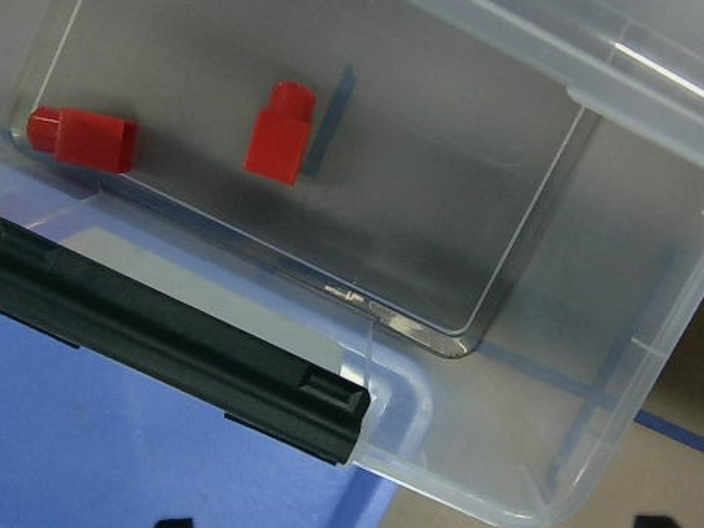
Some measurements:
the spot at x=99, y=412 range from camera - 47.7 centimeters
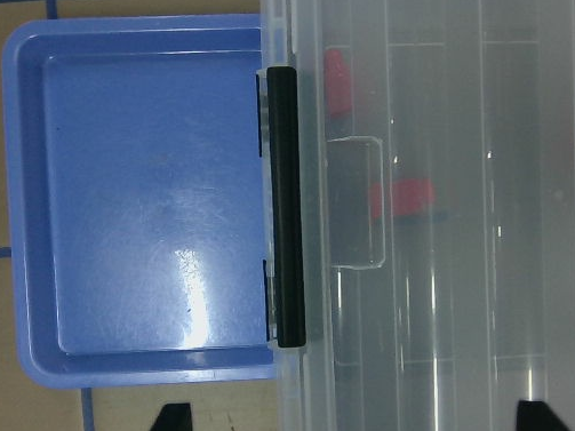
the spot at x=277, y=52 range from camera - 33.9 centimeters
